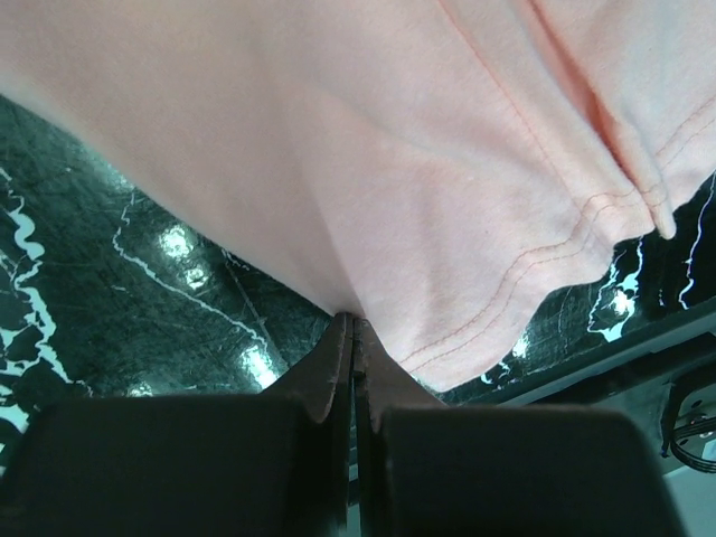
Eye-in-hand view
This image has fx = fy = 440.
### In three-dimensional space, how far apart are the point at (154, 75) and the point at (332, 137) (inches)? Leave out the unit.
1.7

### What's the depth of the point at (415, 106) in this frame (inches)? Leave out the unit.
4.4

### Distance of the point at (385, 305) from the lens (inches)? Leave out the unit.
5.8

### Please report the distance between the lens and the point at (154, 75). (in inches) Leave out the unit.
3.7

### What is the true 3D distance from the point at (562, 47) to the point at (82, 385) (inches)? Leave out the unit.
6.9

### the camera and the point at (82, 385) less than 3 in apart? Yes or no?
no

